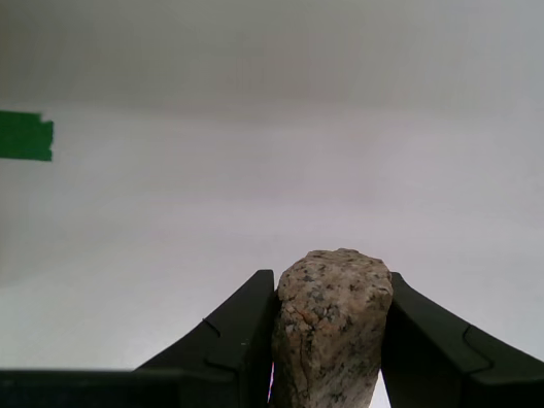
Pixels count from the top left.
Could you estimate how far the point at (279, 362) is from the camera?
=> 0.084 m
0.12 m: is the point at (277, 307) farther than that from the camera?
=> no
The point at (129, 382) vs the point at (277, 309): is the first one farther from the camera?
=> no
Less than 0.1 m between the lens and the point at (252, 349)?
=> yes
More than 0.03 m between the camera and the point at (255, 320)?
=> yes
